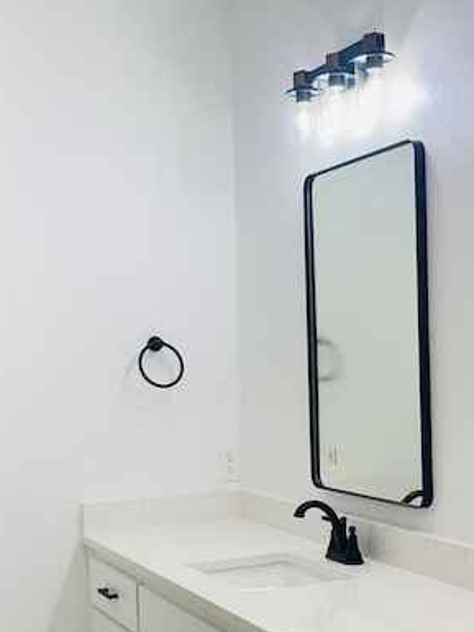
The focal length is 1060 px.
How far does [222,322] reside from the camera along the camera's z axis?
3493mm

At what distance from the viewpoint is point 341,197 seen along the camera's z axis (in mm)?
2860

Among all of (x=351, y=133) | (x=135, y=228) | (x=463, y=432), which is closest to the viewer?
(x=463, y=432)

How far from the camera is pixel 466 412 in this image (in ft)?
7.67

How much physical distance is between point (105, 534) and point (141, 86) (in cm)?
141

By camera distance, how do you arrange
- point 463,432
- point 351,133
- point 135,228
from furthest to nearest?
point 135,228, point 351,133, point 463,432

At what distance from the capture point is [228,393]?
349cm

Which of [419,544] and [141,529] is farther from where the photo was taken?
[141,529]

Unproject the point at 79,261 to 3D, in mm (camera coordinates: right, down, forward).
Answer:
(-479, -163, 3317)

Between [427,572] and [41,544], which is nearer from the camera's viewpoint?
[427,572]

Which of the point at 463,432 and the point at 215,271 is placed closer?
the point at 463,432

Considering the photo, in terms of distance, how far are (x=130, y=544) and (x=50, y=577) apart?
0.34 meters

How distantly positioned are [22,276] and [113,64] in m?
0.73

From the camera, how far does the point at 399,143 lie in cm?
258

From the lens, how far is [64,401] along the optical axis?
10.7 feet

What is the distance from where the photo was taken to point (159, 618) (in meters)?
2.61

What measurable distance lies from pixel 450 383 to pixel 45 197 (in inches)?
58.1

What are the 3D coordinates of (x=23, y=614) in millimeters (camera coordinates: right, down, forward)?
(-638, 897, 3188)

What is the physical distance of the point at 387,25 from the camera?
8.71 ft

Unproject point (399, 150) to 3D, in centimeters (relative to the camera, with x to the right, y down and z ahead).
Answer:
(40, -40, 258)

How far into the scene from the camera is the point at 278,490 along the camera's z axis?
325 centimetres

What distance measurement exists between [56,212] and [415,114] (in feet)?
4.08

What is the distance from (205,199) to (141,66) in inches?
18.0
